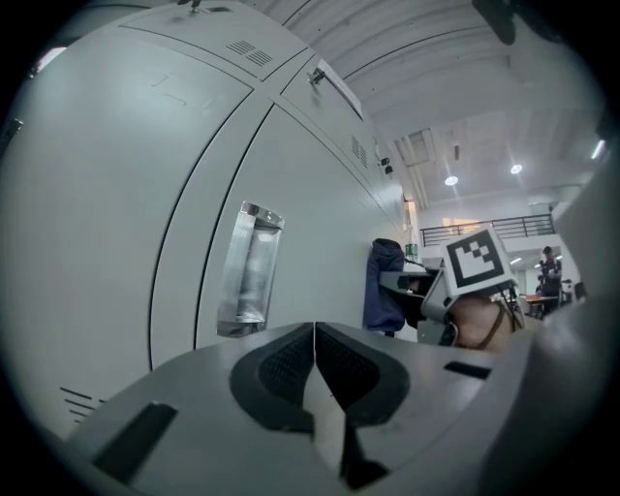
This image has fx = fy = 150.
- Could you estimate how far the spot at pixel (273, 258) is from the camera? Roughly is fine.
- 5 in
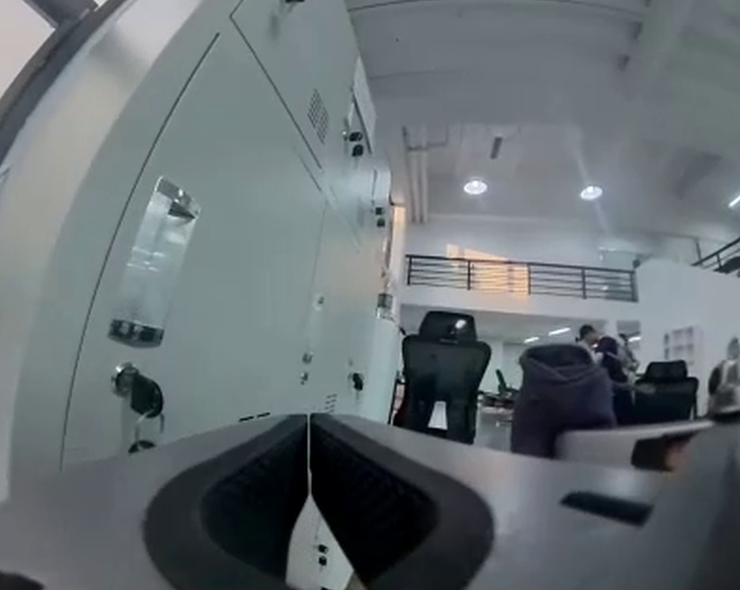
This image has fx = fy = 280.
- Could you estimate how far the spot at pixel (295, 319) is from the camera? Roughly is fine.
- 14 in
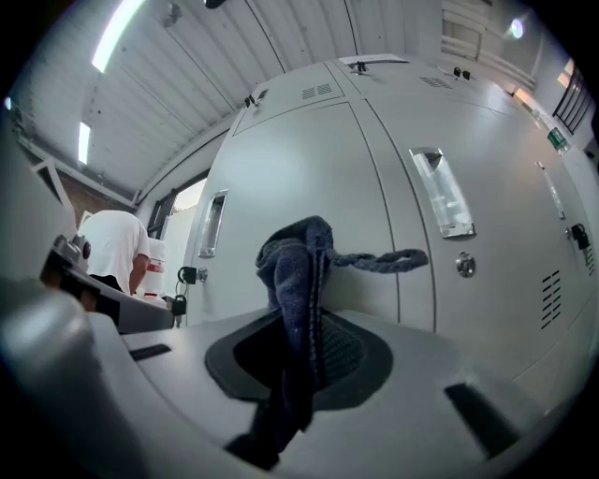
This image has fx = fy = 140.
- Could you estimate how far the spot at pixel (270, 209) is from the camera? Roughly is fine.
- 6 in
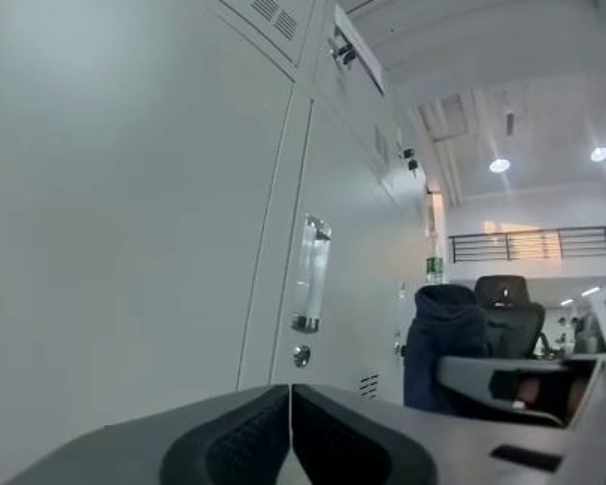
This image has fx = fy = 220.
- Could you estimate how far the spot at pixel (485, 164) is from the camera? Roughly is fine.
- 176 in
